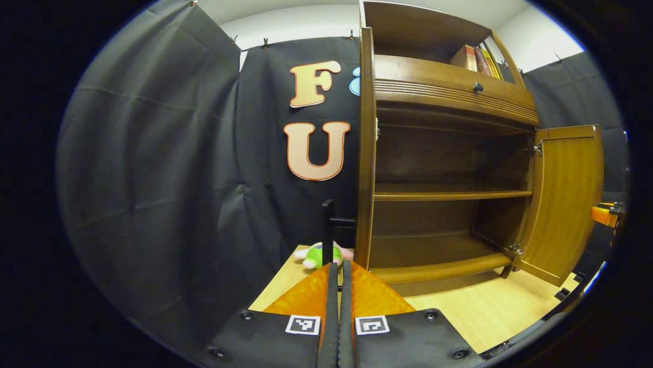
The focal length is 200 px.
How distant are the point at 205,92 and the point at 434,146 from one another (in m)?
0.99

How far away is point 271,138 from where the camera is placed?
37.25 inches

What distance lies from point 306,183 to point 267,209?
0.27 m

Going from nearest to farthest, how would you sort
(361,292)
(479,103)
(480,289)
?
(361,292)
(479,103)
(480,289)

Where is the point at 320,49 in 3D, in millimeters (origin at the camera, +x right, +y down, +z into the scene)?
(-52, -890, 863)

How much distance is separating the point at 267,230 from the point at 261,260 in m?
0.19

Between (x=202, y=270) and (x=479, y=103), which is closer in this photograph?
(x=479, y=103)

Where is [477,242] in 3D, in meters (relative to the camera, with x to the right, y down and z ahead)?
(0.618, 0.289, 0.583)

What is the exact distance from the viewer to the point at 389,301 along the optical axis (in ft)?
0.25

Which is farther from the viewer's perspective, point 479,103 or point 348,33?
point 348,33

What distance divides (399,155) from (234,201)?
75.9 centimetres

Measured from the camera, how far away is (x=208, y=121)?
66.3 centimetres

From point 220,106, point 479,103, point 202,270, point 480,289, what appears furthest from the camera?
point 220,106

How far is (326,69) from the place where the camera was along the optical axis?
86.4cm

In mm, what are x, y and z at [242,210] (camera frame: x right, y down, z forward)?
(-411, 147, 869)

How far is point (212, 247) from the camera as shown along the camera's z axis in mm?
680

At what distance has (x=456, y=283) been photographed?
0.45 metres

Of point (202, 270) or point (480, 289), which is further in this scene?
point (202, 270)

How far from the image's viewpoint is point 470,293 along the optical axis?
1.226ft

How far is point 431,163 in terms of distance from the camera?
0.68 meters

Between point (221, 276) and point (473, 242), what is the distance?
1.11 meters

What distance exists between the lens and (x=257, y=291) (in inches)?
33.63

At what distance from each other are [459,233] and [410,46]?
3.531ft
